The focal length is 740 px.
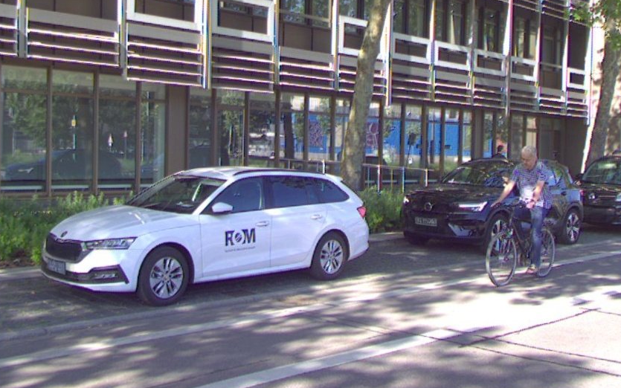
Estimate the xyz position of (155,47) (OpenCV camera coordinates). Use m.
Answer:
(-4.08, -3.68, 18.92)

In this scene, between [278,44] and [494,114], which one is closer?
[278,44]

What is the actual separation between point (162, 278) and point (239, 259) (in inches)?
44.3

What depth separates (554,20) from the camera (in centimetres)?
3409

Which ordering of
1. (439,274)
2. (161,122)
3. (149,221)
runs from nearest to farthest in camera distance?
(149,221) < (439,274) < (161,122)

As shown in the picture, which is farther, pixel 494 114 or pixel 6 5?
pixel 494 114

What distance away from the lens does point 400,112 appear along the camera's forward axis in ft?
98.9

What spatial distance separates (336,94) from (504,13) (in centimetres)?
1192

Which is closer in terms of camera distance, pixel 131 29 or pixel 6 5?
pixel 6 5

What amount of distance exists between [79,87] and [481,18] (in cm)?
1742

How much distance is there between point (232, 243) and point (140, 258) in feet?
4.10

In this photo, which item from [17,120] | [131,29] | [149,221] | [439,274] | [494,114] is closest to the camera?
[149,221]

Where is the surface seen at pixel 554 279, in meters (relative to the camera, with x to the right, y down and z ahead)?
(3.23, 1.10, 10.21)

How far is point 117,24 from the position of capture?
16.9m

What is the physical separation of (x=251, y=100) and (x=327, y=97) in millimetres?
2569

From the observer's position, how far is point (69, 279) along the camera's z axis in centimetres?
792

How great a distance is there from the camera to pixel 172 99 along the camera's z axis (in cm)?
1961

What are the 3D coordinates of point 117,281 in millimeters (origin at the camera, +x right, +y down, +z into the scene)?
(-2070, 897, 7811)

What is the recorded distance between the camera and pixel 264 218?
29.9 feet

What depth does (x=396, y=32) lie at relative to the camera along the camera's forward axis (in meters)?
24.4

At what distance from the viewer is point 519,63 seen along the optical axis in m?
32.1

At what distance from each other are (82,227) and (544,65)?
95.9 ft

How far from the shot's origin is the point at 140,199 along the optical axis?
907 cm
